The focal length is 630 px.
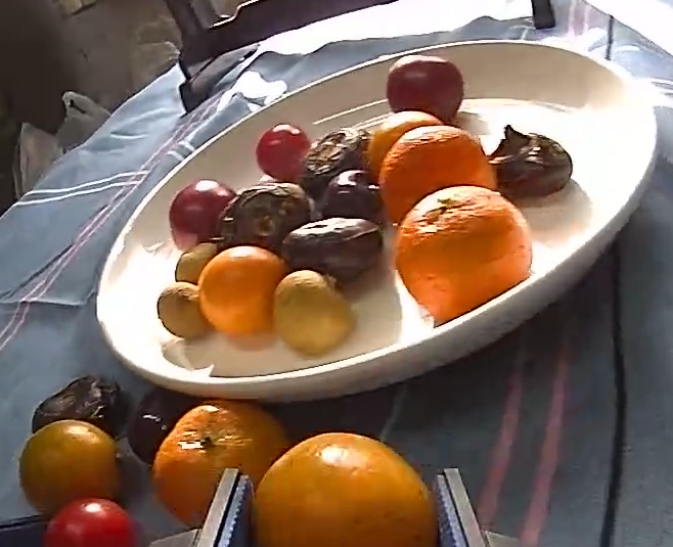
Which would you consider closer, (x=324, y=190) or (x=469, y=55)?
(x=324, y=190)

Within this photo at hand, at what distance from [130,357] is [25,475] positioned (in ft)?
0.200

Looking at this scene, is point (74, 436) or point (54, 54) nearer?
point (74, 436)

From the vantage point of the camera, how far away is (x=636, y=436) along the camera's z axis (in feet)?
0.515

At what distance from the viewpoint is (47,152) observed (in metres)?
1.295

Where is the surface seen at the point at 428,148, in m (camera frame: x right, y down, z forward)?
(0.034, -0.047, 0.231)

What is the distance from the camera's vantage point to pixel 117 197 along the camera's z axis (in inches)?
18.11

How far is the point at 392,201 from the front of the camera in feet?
0.792

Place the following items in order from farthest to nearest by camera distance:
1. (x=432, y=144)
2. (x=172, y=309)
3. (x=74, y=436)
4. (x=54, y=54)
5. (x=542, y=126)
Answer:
(x=54, y=54)
(x=542, y=126)
(x=172, y=309)
(x=432, y=144)
(x=74, y=436)

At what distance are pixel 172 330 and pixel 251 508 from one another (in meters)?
0.150

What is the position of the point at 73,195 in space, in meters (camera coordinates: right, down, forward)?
(-0.226, -0.070, 0.508)

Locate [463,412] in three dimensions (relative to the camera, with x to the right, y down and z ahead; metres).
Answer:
(0.040, 0.043, 0.190)

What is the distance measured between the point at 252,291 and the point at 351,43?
0.392m

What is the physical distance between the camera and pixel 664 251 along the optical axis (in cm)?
20.3

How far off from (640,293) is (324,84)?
0.815 ft

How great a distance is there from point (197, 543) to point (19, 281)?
39.2cm

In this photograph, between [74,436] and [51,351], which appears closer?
[74,436]

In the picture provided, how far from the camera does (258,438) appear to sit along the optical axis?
17.9 centimetres

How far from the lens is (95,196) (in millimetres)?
482

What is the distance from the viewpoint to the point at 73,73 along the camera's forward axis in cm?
163.5

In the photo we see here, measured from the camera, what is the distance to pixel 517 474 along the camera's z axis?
0.164m

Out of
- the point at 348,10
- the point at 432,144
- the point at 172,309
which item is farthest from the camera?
the point at 348,10

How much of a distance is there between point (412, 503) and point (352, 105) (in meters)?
0.299
